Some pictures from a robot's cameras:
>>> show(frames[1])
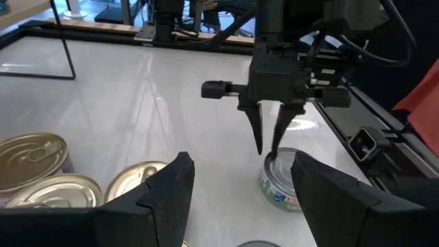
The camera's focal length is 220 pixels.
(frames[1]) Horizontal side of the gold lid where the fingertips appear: right
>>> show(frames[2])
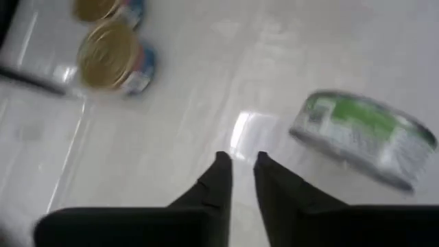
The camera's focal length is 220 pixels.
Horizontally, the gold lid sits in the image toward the left.
